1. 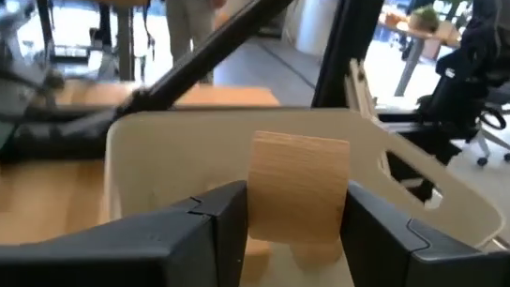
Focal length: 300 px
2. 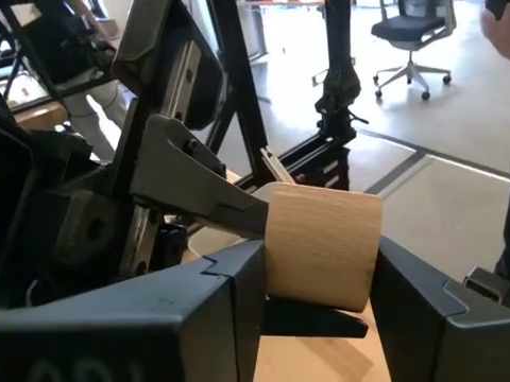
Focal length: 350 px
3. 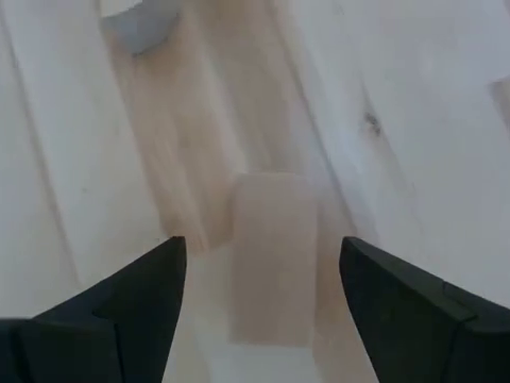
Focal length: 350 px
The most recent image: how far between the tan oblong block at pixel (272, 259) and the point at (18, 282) 4.5 in
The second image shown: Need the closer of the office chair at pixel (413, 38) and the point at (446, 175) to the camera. the point at (446, 175)
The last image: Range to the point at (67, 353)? 1.7 in
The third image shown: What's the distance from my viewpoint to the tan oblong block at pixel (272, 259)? 5.6 in
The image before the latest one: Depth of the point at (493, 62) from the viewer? 120.9 in
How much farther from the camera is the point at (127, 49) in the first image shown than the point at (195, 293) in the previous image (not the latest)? 55.8 in
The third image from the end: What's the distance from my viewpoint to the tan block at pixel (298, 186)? 3.7 in
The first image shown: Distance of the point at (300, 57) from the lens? 167.8 in
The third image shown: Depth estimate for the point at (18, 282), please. 5.9 in
